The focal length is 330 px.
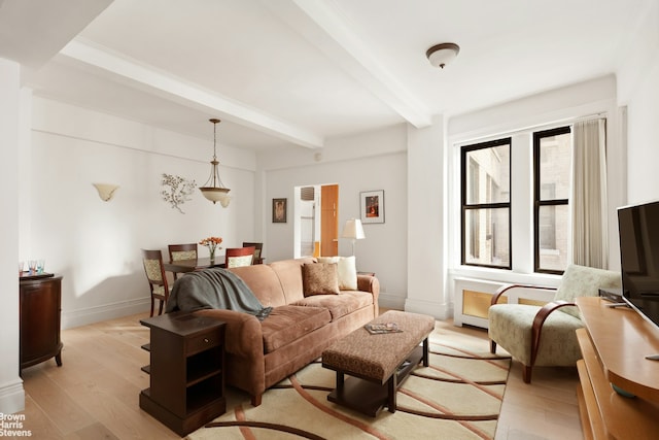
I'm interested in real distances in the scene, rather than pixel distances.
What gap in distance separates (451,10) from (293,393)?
3.05 metres

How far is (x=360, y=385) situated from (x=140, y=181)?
434 cm

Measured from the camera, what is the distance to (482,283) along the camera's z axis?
13.2 ft

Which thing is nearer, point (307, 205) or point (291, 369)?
point (291, 369)

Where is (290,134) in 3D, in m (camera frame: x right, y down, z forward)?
(-0.60, -1.33, 5.14)

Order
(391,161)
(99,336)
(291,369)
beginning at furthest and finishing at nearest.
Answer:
1. (391,161)
2. (99,336)
3. (291,369)

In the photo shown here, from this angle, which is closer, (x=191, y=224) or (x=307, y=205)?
(x=191, y=224)

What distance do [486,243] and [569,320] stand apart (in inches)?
69.0

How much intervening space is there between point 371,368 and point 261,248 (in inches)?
153

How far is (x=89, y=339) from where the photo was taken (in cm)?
376

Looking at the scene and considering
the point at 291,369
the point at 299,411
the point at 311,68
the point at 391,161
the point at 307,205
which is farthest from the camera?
the point at 307,205

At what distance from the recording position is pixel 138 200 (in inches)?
194

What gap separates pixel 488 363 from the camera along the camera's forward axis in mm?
3074

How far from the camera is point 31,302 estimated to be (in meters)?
2.84

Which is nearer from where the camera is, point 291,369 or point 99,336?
point 291,369

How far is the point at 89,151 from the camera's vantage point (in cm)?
441

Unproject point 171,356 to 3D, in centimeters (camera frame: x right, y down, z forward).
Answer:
(-102, 88, 213)

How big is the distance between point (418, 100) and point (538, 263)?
8.05 ft

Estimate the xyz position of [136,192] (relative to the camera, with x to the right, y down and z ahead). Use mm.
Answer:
(-2878, -414, 4918)

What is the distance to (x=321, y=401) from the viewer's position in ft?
7.94

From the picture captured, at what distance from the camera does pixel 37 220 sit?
395cm

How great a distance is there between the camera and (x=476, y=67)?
3.19 metres

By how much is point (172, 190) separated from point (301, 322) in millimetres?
3690
